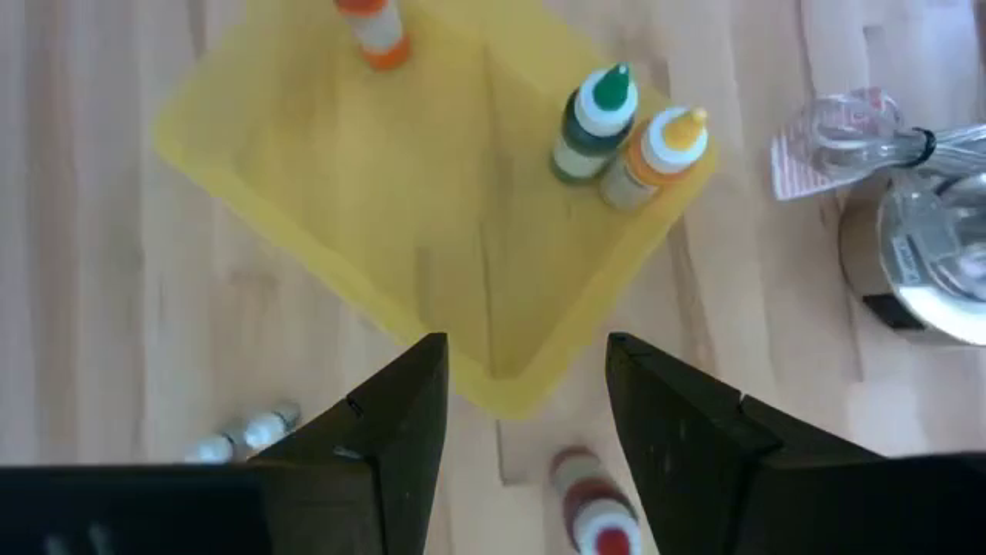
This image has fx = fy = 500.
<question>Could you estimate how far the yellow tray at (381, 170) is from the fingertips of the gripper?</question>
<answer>24.8 cm</answer>
